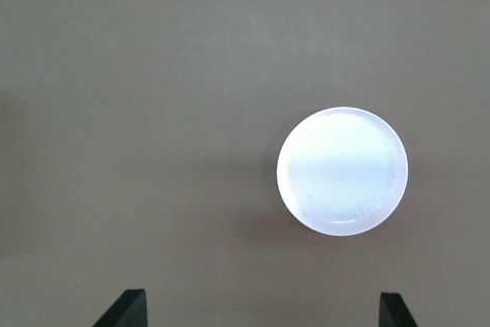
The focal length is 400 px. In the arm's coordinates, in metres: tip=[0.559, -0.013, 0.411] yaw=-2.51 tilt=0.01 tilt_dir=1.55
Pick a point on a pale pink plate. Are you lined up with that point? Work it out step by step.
Pale pink plate: at (343, 172)
Where the gripper would land: (284, 164)
Error right in the image ≈ 0.085 m
Error up in the image ≈ -0.015 m
Image right, in the arm's axes = (cos(yaw), sin(yaw)) = (cos(-2.51), sin(-2.51)) = (-0.807, -0.590)
Image up, in the arm's axes = (-sin(yaw), cos(yaw)) = (0.590, -0.807)
Move = error right × image right + error up × image up = 0.085 × (-0.807, -0.590) + (-0.015) × (0.590, -0.807) = (-0.077, -0.038) m
Goal = tip + move = (0.559, -0.013) + (-0.077, -0.038) = (0.482, -0.051) m
Distance to move = √((-0.077)² + (-0.038)²) = 0.086 m
Lined up (within 0.02 m)? 0.086 ≥ 0.02, so no
